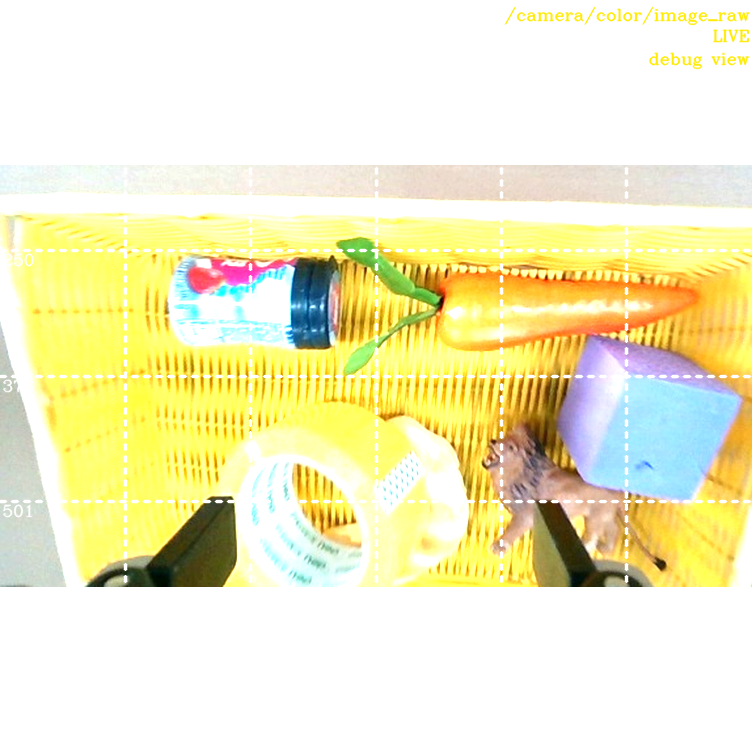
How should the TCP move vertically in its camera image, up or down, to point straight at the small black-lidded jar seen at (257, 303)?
Up
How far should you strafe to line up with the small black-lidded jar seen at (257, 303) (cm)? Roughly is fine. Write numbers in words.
Seven centimetres left
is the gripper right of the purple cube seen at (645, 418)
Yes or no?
No
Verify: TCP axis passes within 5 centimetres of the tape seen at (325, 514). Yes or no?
No
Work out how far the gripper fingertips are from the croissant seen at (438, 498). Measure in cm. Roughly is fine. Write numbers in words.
Fourteen centimetres
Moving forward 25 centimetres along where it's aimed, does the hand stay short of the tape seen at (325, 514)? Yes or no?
No
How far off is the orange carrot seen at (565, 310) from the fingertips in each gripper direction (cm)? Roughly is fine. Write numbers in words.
Nine centimetres right, then six centimetres up, then eleven centimetres forward
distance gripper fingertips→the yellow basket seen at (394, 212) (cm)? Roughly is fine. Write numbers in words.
Twelve centimetres
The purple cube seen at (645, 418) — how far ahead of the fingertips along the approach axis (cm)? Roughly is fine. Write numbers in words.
Eight centimetres
